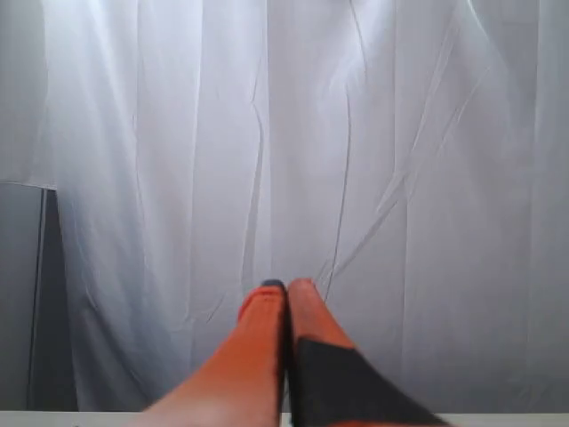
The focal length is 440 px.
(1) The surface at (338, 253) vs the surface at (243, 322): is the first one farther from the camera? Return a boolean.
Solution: true
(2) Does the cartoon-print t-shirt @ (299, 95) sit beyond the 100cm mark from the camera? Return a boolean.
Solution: can't see any cartoon-print t-shirt
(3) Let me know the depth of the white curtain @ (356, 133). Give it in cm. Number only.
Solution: 81.5
